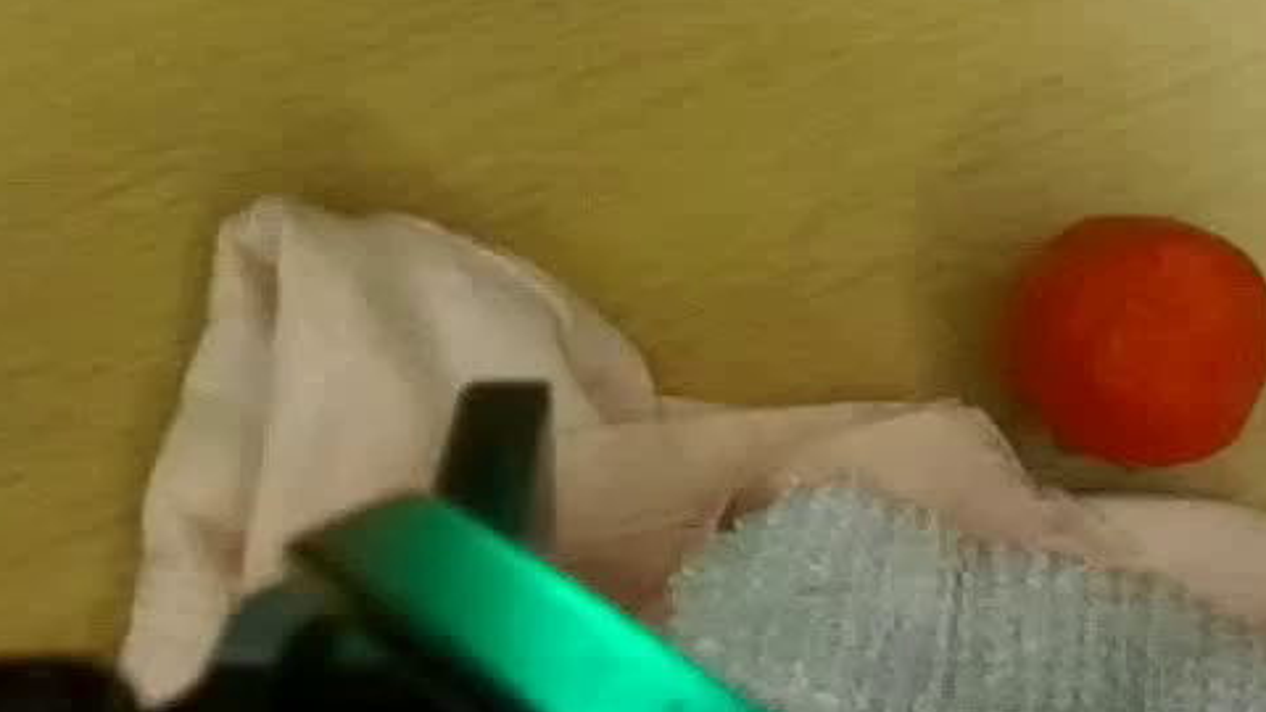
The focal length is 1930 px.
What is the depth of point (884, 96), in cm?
36.6
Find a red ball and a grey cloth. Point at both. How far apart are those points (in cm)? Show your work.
Red ball: pixel (1140, 336), depth ~ 33.3 cm
Grey cloth: pixel (1022, 684), depth ~ 26.4 cm
Difference across the image ~ 5.2 cm
Depth difference = 33.3 - 26.4 = 6.9 cm
Total distance = sqrt(difference across the image**2 + depth difference**2) = sqrt(5.2**2 + 6.9**2) = 8.6 cm
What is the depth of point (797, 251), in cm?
36.6
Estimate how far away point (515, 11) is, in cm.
36.2
